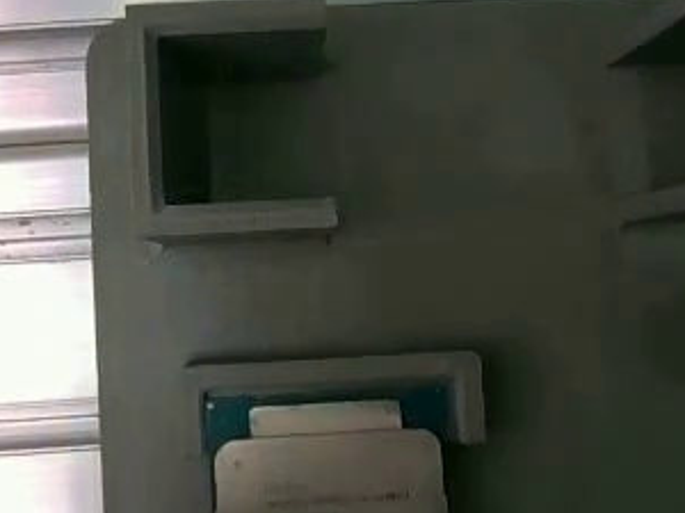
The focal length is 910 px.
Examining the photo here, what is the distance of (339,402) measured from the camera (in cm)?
17.3

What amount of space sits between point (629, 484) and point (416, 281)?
0.06 m

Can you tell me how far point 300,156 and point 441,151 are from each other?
2.9 centimetres

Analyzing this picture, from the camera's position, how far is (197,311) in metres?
0.18

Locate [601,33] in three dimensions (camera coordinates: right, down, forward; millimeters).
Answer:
(54, -47, 188)

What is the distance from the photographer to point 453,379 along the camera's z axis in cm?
17.4

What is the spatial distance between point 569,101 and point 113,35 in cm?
9.5

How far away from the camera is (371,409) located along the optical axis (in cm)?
17.2

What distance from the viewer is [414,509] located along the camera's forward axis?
0.560ft

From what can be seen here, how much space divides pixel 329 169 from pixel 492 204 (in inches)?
1.34

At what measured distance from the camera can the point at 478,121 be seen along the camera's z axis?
0.19 metres

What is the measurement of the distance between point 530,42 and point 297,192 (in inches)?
2.28

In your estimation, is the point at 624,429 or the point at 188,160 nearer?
the point at 188,160

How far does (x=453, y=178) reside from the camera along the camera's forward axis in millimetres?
186

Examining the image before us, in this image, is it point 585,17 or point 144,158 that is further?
point 585,17

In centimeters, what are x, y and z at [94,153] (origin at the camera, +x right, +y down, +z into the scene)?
(-5.1, -2.1, 18.2)

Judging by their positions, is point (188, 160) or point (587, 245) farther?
point (587, 245)

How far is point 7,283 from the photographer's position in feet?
0.61

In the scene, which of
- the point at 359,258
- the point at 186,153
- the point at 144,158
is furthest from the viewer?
the point at 359,258

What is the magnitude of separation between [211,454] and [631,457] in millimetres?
86

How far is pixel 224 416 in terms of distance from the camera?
0.559 ft

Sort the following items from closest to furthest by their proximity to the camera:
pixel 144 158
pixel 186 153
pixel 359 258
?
pixel 144 158 → pixel 186 153 → pixel 359 258

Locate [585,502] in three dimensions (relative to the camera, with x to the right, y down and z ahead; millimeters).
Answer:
(50, 50, 188)
